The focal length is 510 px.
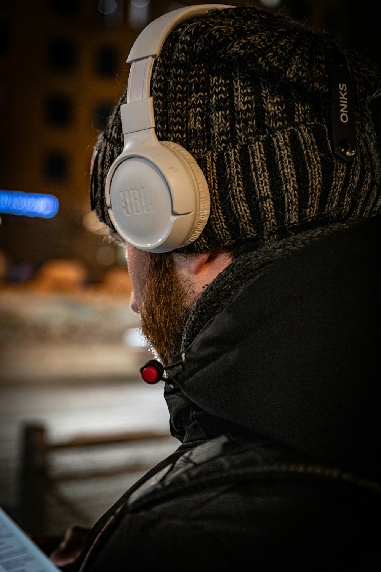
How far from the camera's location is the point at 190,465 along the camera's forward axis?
65 centimetres

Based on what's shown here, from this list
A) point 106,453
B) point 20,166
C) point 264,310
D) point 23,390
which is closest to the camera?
point 264,310

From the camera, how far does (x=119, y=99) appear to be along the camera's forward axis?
930 mm

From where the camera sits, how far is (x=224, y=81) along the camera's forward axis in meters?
0.79

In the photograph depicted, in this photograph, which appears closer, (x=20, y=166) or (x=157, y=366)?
(x=157, y=366)

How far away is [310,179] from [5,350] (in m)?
6.70

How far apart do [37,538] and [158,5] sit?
15.1 meters

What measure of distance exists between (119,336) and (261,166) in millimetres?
6773

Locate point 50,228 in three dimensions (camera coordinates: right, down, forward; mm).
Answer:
(-3090, -1257, 11352)

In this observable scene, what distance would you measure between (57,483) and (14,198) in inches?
372

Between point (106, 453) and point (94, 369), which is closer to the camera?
point (106, 453)

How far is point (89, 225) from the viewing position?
1113 centimetres

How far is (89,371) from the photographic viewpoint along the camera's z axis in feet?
24.7

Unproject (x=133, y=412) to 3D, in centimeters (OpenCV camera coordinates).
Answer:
(-69, 154, 627)

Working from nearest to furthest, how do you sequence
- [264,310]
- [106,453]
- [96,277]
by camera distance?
[264,310] → [106,453] → [96,277]

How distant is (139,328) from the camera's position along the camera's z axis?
1.00 metres

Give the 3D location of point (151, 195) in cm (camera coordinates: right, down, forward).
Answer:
(-6, -14, 80)

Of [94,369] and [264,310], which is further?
[94,369]

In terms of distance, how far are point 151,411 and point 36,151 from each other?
10.1 meters

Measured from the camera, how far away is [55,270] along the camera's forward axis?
773 cm

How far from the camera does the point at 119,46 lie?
1450 centimetres

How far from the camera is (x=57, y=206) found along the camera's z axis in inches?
456

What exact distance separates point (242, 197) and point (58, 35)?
49.7ft
